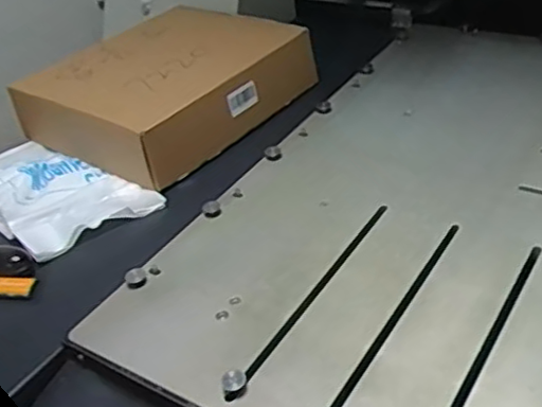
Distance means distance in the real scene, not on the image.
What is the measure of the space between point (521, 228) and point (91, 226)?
0.455 meters

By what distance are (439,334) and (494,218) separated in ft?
0.538

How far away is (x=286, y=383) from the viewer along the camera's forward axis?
1.751 feet

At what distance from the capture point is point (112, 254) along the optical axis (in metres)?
0.729

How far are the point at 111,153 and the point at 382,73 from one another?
39.2 cm

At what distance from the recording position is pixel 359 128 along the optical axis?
2.792 ft

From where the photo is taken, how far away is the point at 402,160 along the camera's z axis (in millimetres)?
777

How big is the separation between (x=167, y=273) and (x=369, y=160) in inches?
10.90

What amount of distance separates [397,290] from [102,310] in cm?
27.6

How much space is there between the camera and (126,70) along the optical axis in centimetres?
87.6

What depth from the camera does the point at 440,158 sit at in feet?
2.514

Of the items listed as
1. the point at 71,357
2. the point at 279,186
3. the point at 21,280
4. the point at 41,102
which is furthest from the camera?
the point at 41,102

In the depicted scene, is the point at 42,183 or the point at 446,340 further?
the point at 42,183

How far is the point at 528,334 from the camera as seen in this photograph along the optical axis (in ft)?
1.773

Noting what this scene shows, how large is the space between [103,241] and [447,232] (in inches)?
14.53

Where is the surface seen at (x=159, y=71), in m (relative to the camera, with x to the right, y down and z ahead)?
(-0.144, -0.170, 0.874)

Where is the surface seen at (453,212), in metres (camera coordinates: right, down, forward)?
(0.185, 0.009, 0.680)

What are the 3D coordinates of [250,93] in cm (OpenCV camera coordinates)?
(-2.7, -14.3, 88.1)

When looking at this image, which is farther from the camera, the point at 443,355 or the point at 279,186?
the point at 279,186

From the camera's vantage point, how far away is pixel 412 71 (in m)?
0.944

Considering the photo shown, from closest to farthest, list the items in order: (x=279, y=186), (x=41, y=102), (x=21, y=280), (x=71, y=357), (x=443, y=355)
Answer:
(x=443, y=355), (x=71, y=357), (x=21, y=280), (x=279, y=186), (x=41, y=102)

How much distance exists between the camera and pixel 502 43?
1002 millimetres

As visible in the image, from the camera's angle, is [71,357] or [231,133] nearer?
[71,357]
